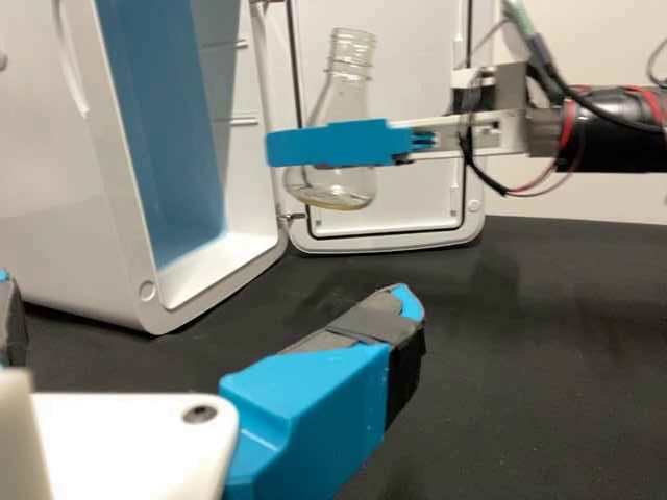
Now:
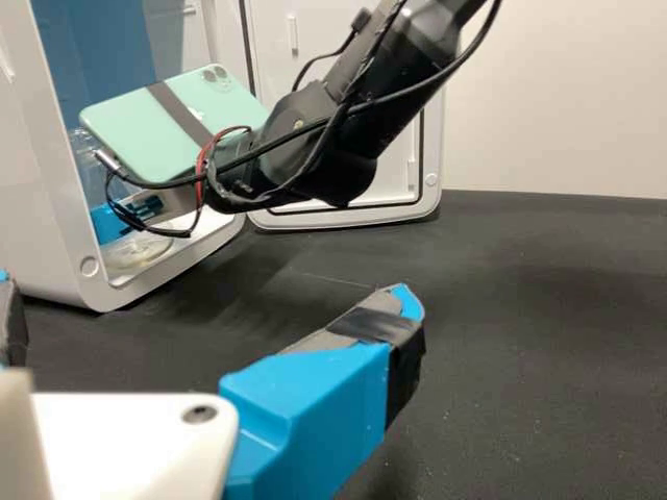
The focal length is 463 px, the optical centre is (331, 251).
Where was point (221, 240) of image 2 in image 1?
[265, 264]
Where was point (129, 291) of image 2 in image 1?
[181, 314]
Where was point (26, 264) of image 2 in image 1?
[87, 287]
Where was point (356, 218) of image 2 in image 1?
[398, 243]
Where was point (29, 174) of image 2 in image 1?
[96, 203]
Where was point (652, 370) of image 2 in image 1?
out of view
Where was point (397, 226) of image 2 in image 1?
[439, 252]
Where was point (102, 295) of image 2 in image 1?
[157, 318]
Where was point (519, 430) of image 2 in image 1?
[583, 470]
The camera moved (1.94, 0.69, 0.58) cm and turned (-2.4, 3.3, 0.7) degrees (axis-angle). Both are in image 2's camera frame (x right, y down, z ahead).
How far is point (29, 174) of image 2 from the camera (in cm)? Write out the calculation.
Same point in image 1: (96, 203)
Lens distortion: too large to triangulate
Depth ≈ 37.2 cm
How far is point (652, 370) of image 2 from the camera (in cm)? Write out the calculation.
Same point in image 1: out of view, so can't triangulate
Depth ≈ 33.7 cm
